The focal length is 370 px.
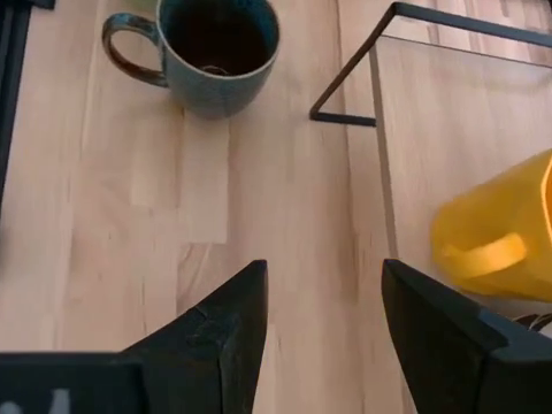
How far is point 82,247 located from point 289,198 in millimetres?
201

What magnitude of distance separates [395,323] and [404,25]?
286 millimetres

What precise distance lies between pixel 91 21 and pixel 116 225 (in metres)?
0.218

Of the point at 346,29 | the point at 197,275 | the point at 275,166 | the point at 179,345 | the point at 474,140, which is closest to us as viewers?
the point at 179,345

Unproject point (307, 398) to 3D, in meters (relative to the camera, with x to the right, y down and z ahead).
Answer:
(0.031, 0.183, 0.357)

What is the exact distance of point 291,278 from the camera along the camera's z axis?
15.00 inches

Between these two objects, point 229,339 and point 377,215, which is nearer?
point 229,339

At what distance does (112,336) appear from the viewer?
0.329 m

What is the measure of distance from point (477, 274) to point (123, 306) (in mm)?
287

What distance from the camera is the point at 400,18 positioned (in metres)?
0.302

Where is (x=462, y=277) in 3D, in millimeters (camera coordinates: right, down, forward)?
(96, 36, 188)

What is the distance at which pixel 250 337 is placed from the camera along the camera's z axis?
3.23 inches

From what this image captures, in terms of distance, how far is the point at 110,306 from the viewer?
1.099ft

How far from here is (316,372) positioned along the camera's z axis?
14.35 inches

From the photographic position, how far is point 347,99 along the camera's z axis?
0.452 metres

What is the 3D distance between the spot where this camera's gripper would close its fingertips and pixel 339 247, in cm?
29.9

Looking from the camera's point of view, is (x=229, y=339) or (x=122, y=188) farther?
(x=122, y=188)

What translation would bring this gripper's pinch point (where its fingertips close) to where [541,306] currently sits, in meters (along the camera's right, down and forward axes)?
(0.148, 0.043, 0.114)

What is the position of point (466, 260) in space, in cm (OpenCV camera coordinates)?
(9.6, 2.7, 18.4)

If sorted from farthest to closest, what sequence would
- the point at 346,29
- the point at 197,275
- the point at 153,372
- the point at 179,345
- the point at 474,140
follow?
the point at 346,29
the point at 197,275
the point at 474,140
the point at 179,345
the point at 153,372

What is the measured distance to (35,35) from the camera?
0.378 meters

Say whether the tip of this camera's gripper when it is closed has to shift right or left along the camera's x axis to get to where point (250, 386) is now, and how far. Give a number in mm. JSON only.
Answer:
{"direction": "left", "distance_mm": 22}

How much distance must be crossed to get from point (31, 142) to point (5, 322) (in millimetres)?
158

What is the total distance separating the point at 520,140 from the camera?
0.308 m

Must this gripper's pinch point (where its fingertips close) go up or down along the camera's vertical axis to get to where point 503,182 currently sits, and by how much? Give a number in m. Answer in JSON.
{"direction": "up", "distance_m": 0.033}

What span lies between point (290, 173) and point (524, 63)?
0.245 metres
